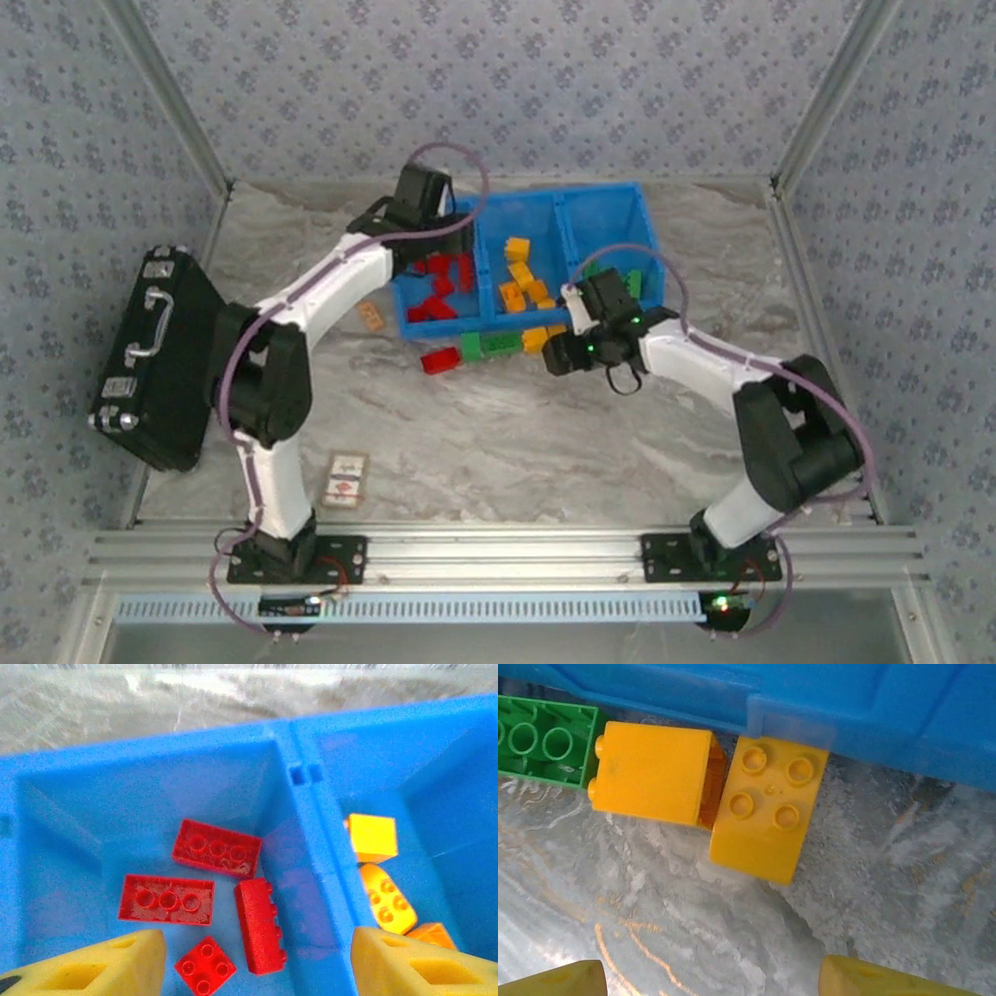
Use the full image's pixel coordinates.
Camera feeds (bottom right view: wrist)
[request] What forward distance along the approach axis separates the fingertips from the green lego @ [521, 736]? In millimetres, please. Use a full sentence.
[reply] For the fingertips to be even with the green lego @ [521, 736], the arm must advance 81 mm.
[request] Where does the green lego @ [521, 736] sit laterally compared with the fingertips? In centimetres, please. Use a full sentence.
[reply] Centering the tool tip on the green lego @ [521, 736] calls for a sideways translation of 7.8 cm to the left.
